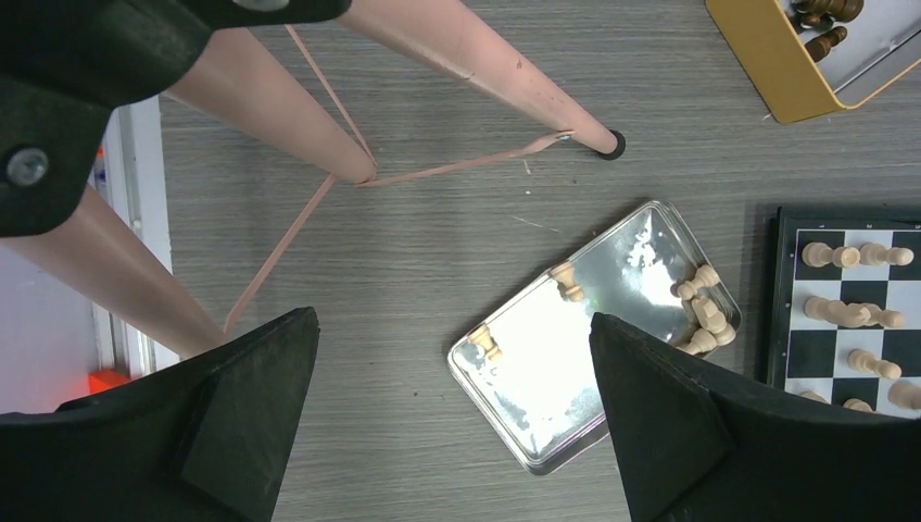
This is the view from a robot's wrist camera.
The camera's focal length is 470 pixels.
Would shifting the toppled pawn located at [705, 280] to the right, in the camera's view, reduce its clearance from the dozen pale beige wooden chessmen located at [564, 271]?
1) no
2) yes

1

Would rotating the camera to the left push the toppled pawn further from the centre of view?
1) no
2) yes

2

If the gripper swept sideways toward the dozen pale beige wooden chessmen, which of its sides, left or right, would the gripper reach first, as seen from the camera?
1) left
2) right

1

